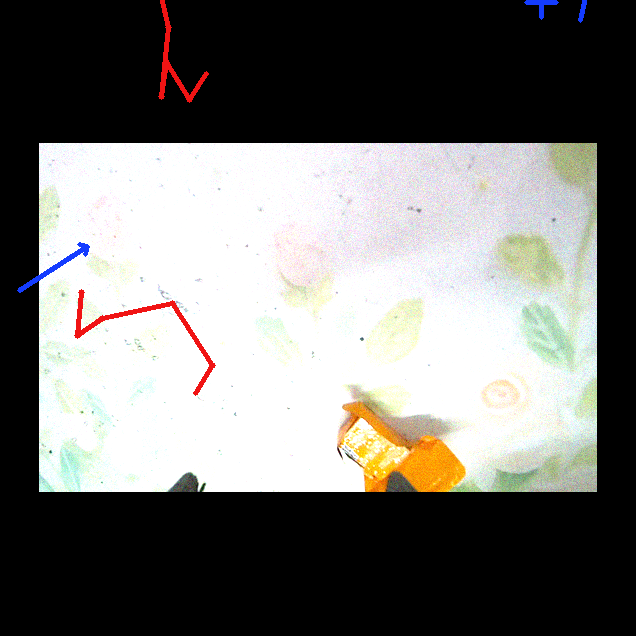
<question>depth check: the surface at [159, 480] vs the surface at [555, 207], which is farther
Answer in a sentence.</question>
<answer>Looking at the surface at [159, 480] and the surface at [555, 207], the one further back is the surface at [159, 480].</answer>
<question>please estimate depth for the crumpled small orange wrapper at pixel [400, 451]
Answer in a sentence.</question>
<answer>Along the camera's viewing axis, the crumpled small orange wrapper at pixel [400, 451] is 17.9 centimeters out.</answer>
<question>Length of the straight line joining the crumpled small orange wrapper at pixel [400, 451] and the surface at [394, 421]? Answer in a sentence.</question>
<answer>The distance from the crumpled small orange wrapper at pixel [400, 451] to the surface at [394, 421] is 2.2 centimeters.</answer>
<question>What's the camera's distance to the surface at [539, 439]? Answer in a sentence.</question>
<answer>From the lens, the surface at [539, 439] is about 18.8 centimeters away.</answer>
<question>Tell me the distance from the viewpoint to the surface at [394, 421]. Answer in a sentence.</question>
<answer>The surface at [394, 421] appears at a camera distance of 19.7 centimeters.</answer>
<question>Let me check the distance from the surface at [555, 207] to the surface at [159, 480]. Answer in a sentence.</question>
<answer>The straight-line distance between the surface at [555, 207] and the surface at [159, 480] is 36.2 centimeters.</answer>
